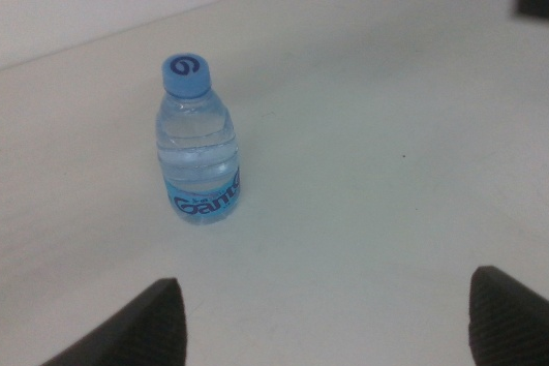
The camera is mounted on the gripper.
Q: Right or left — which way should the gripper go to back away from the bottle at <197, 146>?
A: right
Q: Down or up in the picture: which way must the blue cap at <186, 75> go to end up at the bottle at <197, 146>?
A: down
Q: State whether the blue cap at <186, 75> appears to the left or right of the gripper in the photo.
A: left
